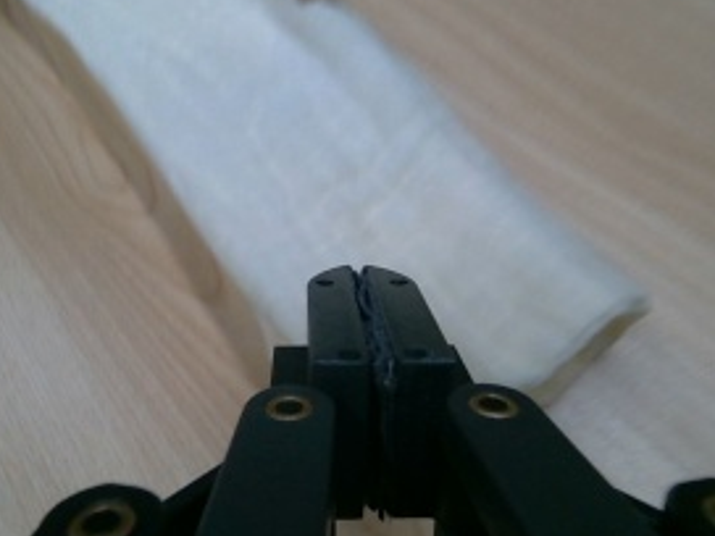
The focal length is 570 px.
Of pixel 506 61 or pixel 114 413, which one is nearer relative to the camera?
pixel 114 413

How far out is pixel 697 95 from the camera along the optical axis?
183mm

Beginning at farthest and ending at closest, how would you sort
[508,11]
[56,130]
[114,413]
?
[508,11]
[56,130]
[114,413]

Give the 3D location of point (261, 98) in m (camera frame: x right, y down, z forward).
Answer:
(-0.031, -0.053, 0.179)

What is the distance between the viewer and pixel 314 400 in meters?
0.07

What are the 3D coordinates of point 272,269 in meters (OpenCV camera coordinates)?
(-0.022, 0.000, 0.148)

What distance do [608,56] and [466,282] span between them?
0.12 meters

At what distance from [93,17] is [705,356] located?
21.4cm

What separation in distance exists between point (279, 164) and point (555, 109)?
87mm

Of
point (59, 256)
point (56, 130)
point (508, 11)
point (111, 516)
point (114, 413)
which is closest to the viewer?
point (111, 516)

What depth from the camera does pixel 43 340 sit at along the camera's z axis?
0.474 ft

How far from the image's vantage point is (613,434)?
0.436ft

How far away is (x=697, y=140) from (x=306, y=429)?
0.529 feet

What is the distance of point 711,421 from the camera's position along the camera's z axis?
0.13m

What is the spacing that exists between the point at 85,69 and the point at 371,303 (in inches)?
6.08

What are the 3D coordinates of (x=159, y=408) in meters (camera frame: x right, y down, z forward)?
(-0.049, 0.034, 0.136)

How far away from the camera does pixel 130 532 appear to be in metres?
0.05

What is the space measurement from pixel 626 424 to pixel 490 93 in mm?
106

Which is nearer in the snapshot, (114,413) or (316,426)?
(316,426)

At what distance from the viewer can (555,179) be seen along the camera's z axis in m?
0.17

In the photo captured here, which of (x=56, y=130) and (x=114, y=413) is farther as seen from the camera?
(x=56, y=130)

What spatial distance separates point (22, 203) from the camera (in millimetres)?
167

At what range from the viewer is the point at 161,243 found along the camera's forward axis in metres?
0.16
